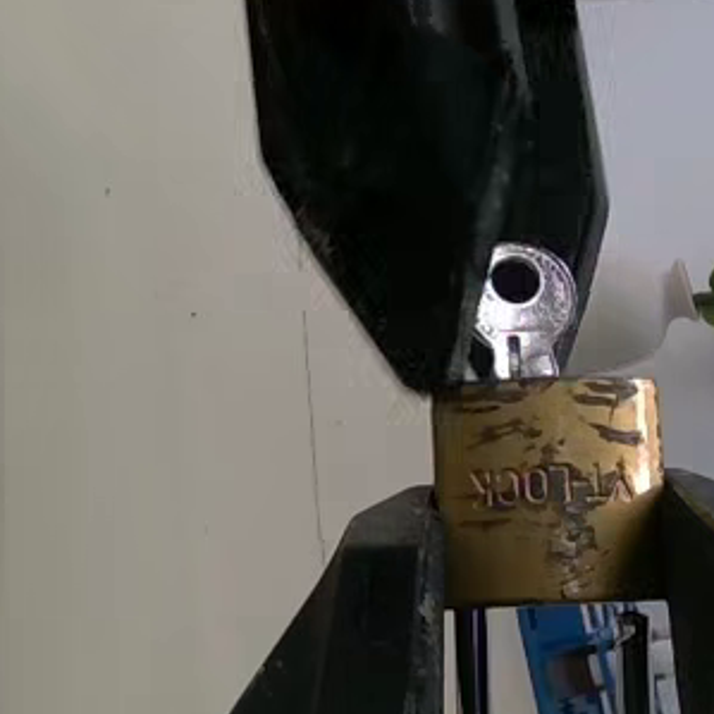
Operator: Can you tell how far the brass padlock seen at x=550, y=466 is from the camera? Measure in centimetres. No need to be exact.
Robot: about 9cm
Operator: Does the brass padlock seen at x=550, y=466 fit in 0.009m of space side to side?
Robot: no
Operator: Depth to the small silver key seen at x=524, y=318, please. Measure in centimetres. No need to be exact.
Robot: about 10cm
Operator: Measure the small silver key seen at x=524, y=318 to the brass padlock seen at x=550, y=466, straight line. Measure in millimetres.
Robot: about 18mm
